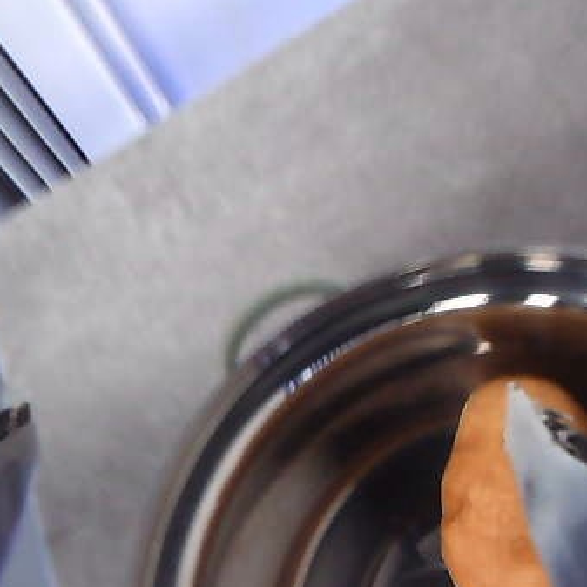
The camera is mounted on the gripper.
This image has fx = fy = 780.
how much left or right till im lined up with the orange-brown potato Right by 7.3 centimetres.
Please estimate how far the orange-brown potato lies ahead of the gripper tips along its pointing axis. 10.0 centimetres.
